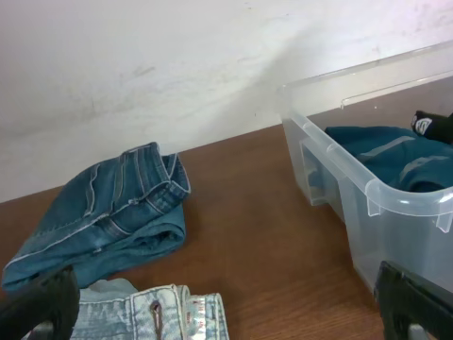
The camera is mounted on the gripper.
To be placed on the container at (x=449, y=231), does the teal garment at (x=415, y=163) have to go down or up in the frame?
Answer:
down
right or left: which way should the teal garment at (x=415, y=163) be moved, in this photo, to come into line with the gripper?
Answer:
left
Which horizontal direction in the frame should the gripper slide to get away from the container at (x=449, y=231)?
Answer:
left
